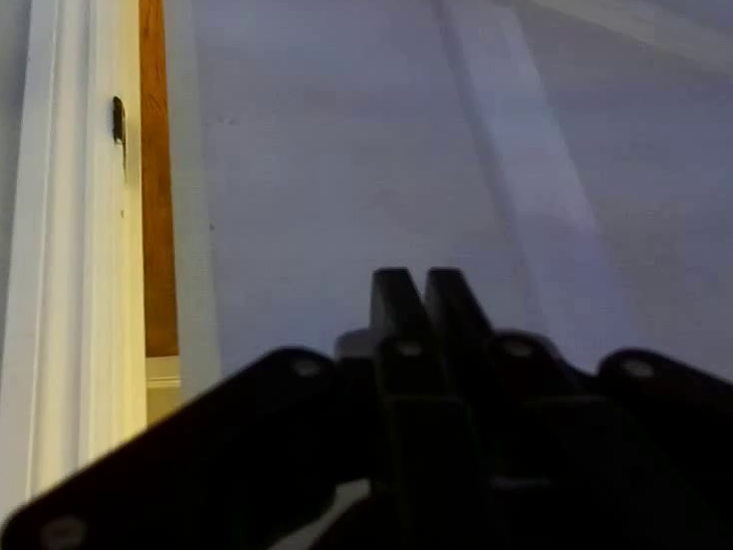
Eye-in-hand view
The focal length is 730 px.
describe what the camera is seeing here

A black gripper with its two fingers close together is in front of a pale, bluish-white panelled surface that looks like a door, with a white frame and a strip of brown wood showing through a gap on the left.

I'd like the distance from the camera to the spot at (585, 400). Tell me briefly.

Close to 11.0 cm.

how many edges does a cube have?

12 edges

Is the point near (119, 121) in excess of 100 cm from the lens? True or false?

False.

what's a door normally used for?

It closes off or opens up the way into a room, building or cabinet.

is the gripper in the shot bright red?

No, the gripper is black.

